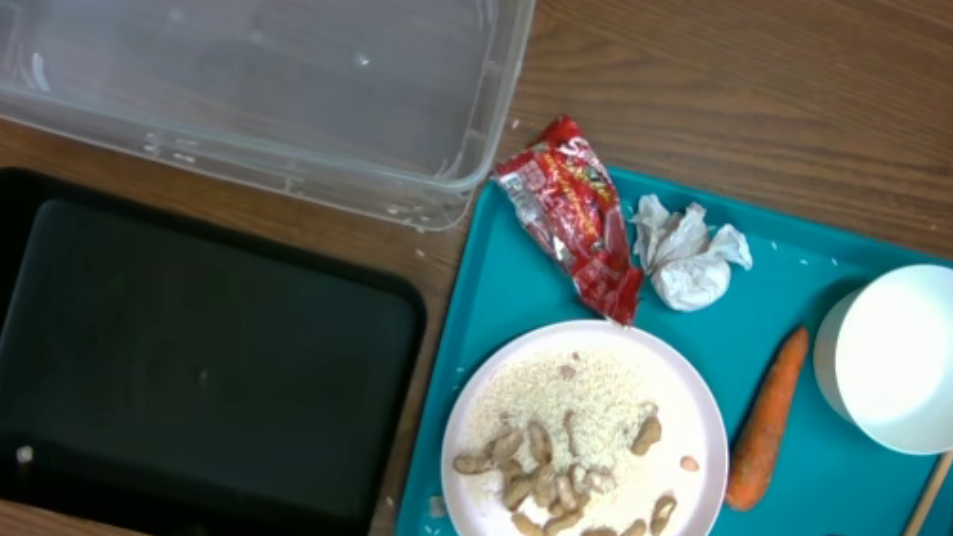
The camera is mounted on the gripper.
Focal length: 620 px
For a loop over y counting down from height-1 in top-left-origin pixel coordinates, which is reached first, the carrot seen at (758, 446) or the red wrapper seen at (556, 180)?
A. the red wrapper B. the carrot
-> B
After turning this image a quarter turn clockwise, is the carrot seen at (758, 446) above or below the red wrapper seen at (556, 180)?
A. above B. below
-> B
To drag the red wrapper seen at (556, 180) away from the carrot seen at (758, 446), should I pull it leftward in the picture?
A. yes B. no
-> A
